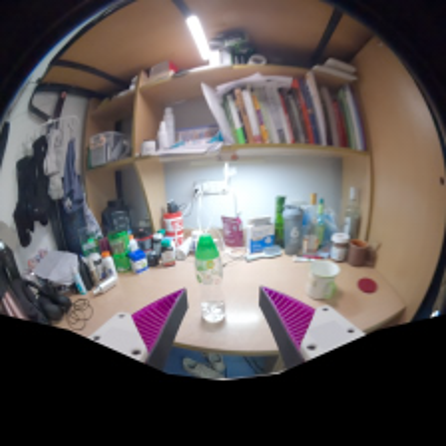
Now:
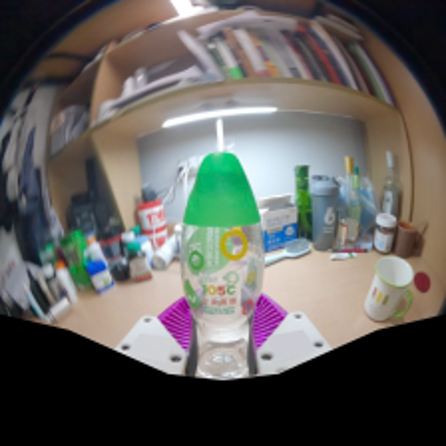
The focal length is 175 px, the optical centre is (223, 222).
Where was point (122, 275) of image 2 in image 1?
[153, 262]
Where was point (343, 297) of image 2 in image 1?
[293, 282]
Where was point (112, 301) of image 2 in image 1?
[148, 278]
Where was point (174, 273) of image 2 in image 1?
[190, 262]
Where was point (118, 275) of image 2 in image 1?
[150, 262]
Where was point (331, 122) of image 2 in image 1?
[314, 157]
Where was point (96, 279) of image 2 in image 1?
[136, 264]
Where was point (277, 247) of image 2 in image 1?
[259, 250]
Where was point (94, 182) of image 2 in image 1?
[121, 189]
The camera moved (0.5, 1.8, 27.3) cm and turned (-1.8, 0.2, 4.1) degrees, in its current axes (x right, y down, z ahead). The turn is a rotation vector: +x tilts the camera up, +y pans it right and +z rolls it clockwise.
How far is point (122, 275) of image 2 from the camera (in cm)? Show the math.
Same point in image 1: (153, 262)
Lens distortion: too large to triangulate
Depth ≈ 42.8 cm
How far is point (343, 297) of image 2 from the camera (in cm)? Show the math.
Same point in image 1: (293, 282)
Lens distortion: too large to triangulate
Depth ≈ 26.5 cm
